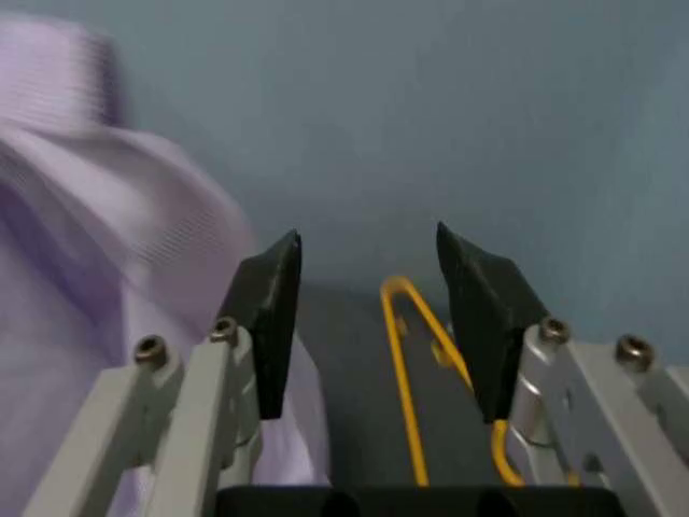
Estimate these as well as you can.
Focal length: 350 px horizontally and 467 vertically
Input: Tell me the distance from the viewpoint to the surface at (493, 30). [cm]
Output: 34.0 cm, roughly.
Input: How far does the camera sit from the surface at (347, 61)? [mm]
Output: The depth is 392 mm.
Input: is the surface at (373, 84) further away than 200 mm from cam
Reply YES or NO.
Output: YES
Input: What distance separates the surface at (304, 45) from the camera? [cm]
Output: Maybe 39.5 cm.
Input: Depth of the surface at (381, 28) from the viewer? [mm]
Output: 367 mm from the camera.
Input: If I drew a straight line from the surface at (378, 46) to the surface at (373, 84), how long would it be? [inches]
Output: roughly 1.2 in
